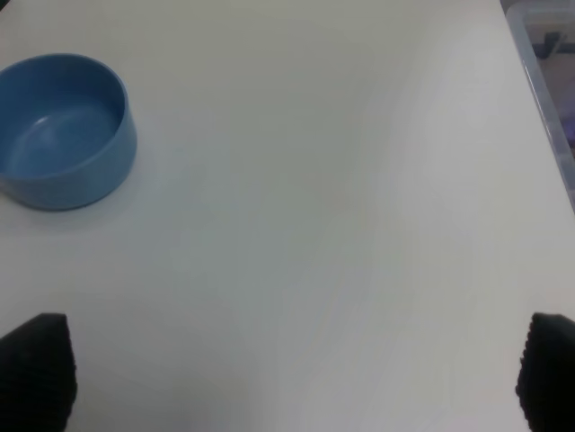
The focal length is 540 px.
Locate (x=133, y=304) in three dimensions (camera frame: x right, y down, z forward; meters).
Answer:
(-0.104, 0.058, 0.373)

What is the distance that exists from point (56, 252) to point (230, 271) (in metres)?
0.126

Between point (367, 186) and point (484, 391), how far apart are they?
0.170 m

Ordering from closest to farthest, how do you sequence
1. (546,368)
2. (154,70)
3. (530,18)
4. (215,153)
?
(546,368)
(215,153)
(154,70)
(530,18)

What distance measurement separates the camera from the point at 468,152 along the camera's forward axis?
45.2cm

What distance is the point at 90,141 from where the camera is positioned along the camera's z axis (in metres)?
0.438

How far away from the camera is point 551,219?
420 millimetres

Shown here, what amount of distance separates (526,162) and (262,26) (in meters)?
0.270

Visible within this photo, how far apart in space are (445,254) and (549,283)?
0.245 feet

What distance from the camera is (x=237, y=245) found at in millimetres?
400

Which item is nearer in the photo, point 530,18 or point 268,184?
point 268,184

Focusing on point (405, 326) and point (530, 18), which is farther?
point (530, 18)

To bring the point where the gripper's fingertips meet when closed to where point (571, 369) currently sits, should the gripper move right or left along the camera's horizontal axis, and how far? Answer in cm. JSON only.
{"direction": "right", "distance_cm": 5.2}

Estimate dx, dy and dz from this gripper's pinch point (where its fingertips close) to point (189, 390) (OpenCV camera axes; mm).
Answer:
(-65, 77, 225)

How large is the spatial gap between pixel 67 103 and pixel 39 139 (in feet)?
0.121

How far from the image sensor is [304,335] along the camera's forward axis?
1.201ft

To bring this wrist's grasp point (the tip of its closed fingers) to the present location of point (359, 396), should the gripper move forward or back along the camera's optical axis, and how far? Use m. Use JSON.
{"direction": "forward", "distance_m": 0.227}

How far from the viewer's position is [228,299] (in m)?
0.378

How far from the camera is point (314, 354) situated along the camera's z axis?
1.179ft

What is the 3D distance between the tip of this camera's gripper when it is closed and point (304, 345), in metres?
0.248

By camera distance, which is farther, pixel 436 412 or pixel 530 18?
pixel 530 18

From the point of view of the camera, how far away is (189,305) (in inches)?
14.73

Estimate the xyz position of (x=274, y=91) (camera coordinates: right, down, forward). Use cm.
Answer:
(-0.9, -11.4, 48.1)

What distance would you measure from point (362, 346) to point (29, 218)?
0.854ft

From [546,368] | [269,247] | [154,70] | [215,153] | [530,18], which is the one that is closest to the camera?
[546,368]

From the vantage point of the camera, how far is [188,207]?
415 mm

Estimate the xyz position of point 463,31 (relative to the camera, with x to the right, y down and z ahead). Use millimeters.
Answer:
(172, -181, 528)
